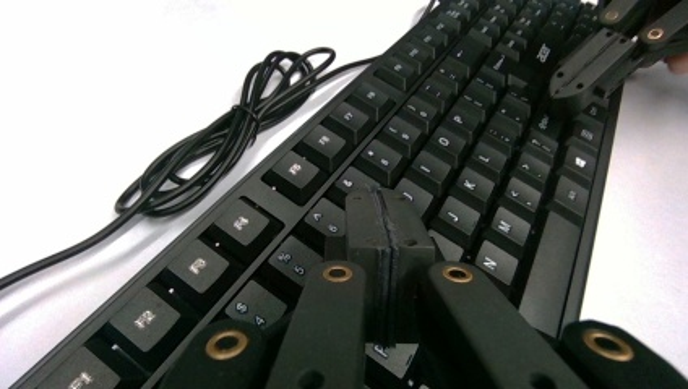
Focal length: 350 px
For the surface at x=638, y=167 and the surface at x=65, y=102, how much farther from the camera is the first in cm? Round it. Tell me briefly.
Around 4 centimeters deeper.
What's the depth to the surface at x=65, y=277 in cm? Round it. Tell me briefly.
Somewhere near 12 centimeters.
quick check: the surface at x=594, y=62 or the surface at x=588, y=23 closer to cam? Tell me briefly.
That's the surface at x=594, y=62.
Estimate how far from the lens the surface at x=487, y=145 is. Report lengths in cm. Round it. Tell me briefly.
The camera is 16 centimeters from the surface at x=487, y=145.
